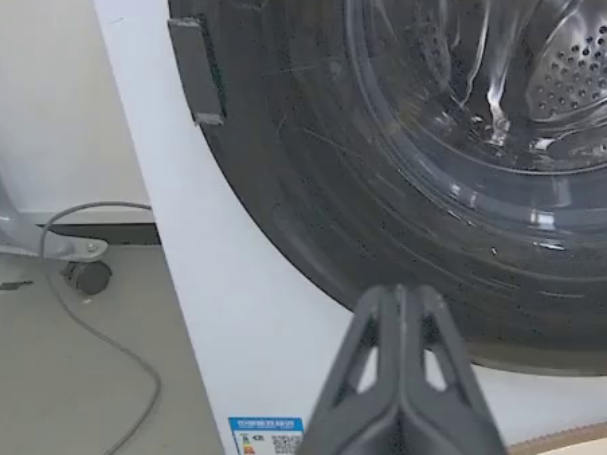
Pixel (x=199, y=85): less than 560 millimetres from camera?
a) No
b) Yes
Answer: b)
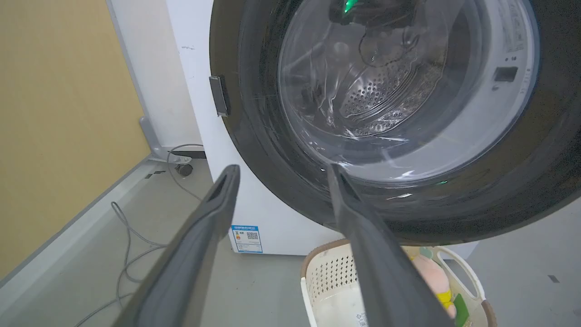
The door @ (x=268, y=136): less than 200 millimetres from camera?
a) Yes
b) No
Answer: b)
